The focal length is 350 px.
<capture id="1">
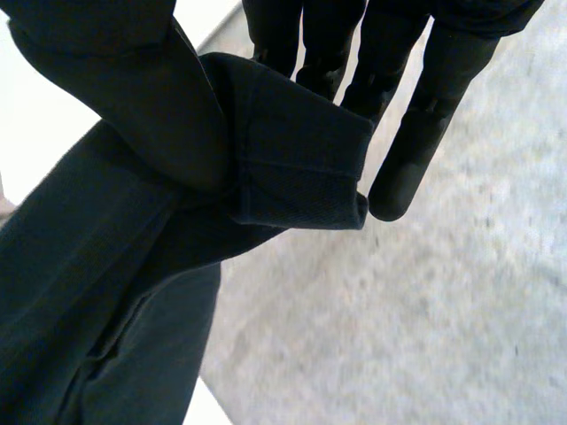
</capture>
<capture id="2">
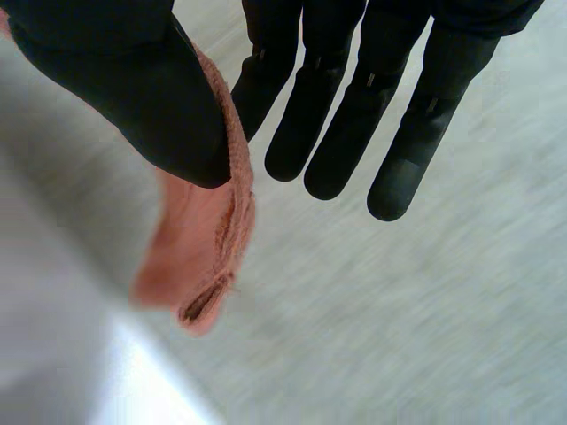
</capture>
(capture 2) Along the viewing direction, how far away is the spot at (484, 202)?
approximately 0.537 m

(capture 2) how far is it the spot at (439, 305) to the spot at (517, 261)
approximately 0.139 m

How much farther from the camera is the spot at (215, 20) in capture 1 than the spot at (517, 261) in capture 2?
0.323 m

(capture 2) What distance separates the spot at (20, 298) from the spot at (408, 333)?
approximately 0.542 m

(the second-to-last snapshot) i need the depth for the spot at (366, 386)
approximately 0.583 m

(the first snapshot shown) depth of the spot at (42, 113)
approximately 0.753 m

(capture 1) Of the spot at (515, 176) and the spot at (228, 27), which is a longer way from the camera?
the spot at (228, 27)

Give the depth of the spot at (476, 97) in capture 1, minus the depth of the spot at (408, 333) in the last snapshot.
0.119 m

